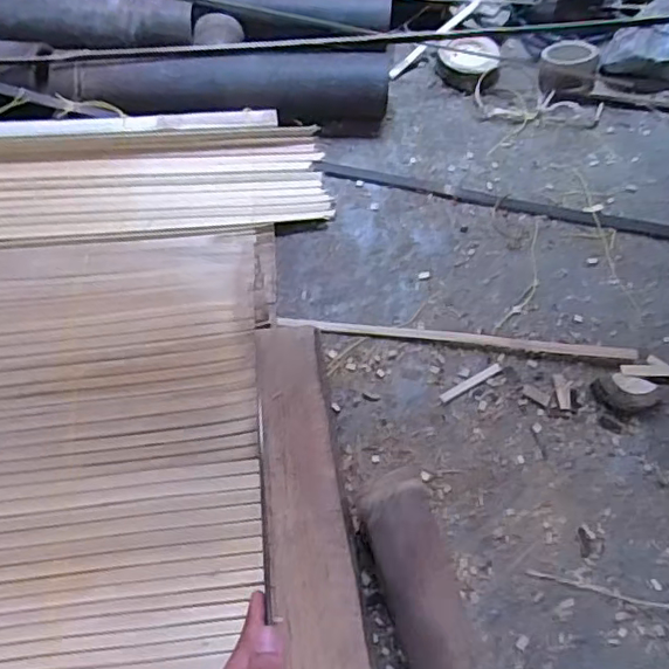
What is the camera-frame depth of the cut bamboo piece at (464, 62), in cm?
84.6
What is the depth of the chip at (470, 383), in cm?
68.3
